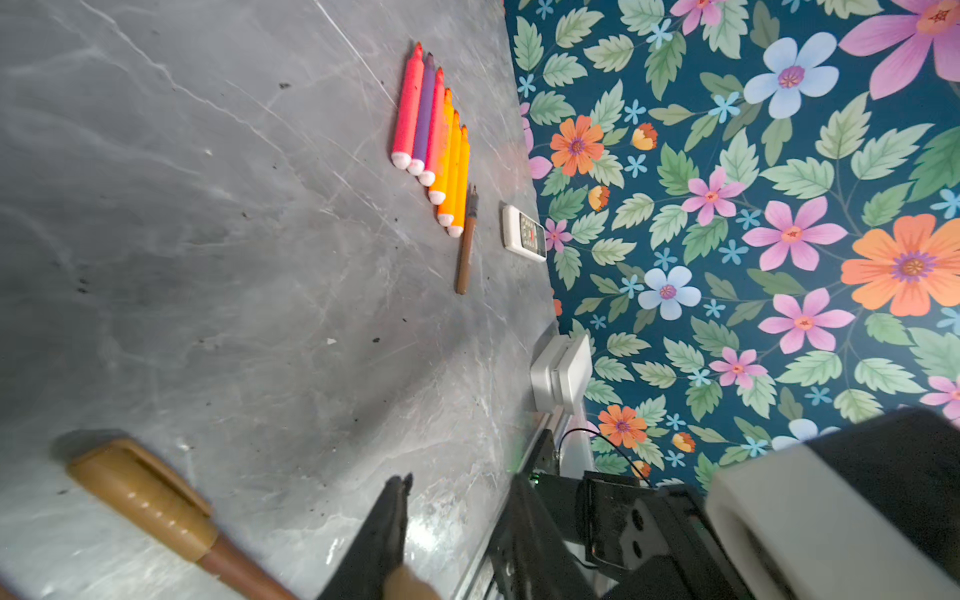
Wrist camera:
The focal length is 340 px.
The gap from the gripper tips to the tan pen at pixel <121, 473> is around 12 cm.
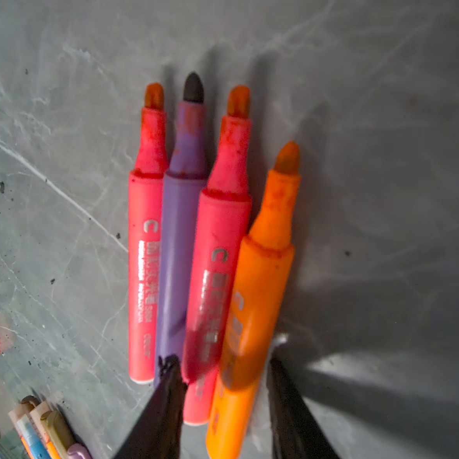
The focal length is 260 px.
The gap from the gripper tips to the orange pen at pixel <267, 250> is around 5 cm.
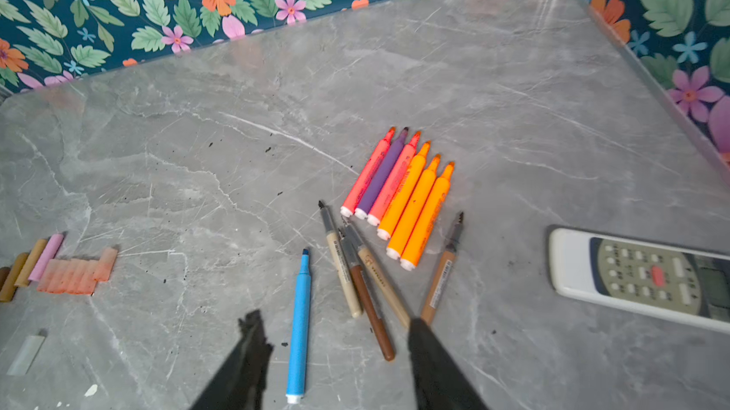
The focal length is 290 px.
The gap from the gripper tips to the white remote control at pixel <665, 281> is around 29 cm.
